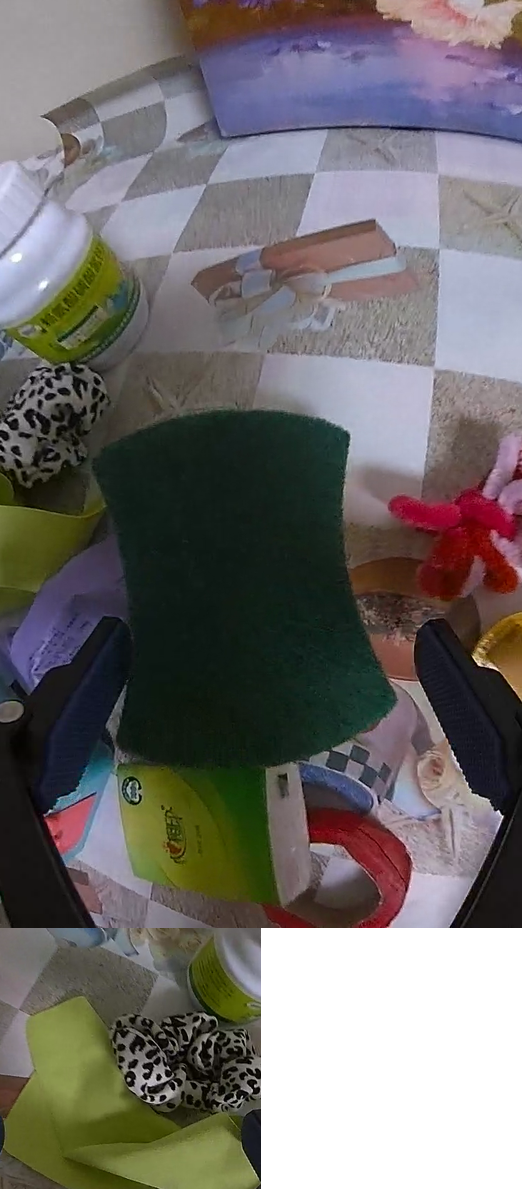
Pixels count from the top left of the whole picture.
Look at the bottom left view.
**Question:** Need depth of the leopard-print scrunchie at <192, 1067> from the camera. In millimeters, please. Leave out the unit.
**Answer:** 162

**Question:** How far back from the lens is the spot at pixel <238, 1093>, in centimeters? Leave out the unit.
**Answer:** 13.6

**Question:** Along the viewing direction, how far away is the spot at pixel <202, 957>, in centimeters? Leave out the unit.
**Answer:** 15.3

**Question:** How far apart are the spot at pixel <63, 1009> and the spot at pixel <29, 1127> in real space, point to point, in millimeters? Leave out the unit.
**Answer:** 71

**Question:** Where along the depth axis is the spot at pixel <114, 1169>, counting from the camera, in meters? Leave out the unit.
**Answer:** 0.139

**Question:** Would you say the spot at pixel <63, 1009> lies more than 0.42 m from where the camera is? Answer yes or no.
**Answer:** no

